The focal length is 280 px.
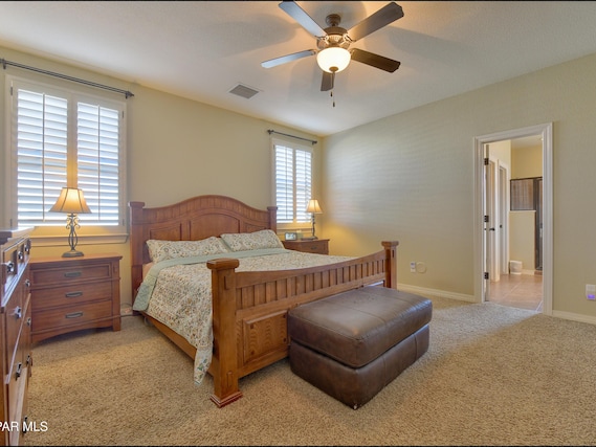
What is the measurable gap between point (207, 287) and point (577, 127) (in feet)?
8.05

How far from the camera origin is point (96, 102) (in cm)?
303

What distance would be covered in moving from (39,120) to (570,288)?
4.57 metres

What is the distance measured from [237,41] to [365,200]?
9.76 feet

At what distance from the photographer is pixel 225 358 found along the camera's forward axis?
1.62 m

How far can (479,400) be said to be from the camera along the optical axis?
1.47 meters

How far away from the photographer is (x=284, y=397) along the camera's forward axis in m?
1.63

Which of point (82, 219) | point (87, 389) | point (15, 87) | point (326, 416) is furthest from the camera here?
point (82, 219)

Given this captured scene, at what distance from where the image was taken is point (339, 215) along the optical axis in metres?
5.01

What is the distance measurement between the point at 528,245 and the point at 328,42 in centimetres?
540

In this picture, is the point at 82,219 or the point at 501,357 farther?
the point at 82,219

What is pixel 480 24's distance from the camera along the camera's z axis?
80.0 inches

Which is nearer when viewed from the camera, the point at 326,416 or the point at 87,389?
the point at 326,416

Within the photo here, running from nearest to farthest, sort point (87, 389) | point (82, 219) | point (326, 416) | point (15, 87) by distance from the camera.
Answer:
point (326, 416)
point (87, 389)
point (15, 87)
point (82, 219)

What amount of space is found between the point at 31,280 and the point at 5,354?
5.75 ft

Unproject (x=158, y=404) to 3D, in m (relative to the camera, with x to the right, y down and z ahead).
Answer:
(-0.78, 1.03, 1.61)

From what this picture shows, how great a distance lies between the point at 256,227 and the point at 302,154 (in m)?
1.68

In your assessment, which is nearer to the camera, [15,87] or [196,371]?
[196,371]

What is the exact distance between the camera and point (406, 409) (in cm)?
145

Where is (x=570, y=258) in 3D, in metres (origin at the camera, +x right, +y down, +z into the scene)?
(1.82, 0.23, 1.76)

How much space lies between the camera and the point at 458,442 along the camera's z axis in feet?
3.06

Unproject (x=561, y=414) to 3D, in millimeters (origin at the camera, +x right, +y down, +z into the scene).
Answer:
(1124, 811, 1124)

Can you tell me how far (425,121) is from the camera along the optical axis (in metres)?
3.77
